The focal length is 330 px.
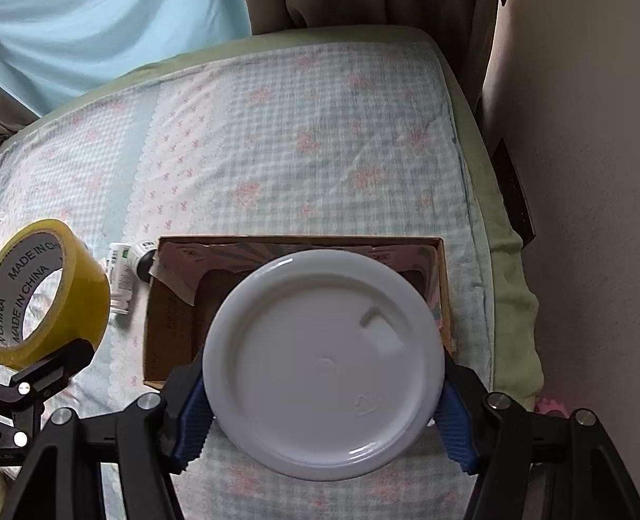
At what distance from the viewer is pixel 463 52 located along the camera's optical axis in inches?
22.73

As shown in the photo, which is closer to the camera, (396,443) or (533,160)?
(396,443)

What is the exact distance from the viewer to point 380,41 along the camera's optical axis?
0.530m

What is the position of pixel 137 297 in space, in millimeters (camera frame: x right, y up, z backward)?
(-283, -60, -445)

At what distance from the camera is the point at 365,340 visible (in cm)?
8.2

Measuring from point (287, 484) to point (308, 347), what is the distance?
0.359m

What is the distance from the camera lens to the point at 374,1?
1.798 ft

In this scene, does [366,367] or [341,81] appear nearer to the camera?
[366,367]

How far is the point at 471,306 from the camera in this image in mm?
365

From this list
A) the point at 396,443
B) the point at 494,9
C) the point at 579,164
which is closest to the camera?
the point at 396,443

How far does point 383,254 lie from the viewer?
33.5 centimetres

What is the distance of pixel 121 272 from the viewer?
0.424m

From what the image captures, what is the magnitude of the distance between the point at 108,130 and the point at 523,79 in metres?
0.902

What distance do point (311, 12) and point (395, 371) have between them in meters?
0.765

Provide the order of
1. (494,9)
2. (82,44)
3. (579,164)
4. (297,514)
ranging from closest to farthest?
1. (297,514)
2. (579,164)
3. (494,9)
4. (82,44)

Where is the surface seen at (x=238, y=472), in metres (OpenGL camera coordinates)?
(-0.104, -0.274, -0.343)

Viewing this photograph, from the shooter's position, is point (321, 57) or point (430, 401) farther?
point (321, 57)

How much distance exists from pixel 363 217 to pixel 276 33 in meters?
0.512

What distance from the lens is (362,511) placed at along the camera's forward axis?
30.5 cm

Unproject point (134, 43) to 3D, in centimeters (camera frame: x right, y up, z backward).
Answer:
(-59.9, 69.0, -73.9)

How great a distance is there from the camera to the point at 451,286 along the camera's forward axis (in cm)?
37.8

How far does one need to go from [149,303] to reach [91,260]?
0.646ft

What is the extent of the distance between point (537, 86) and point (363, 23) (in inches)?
16.44
